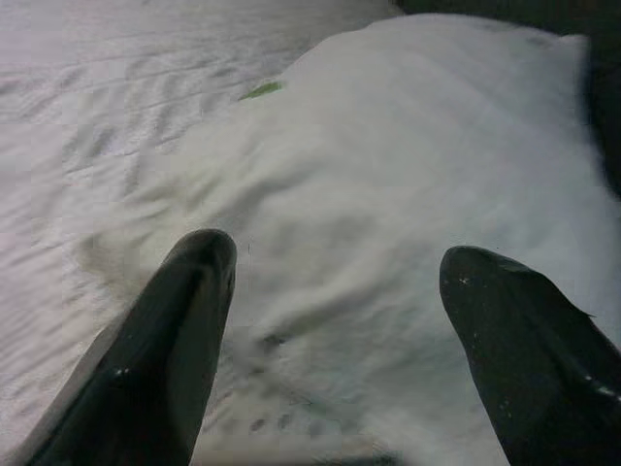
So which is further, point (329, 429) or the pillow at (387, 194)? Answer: point (329, 429)
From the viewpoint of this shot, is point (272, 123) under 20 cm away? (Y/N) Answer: N.
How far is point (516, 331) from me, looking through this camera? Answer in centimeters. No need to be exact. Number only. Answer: 7
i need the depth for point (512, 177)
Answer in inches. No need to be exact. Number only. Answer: 9
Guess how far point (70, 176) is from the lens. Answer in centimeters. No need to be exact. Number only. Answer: 42
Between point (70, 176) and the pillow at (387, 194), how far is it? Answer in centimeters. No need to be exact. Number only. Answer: 36
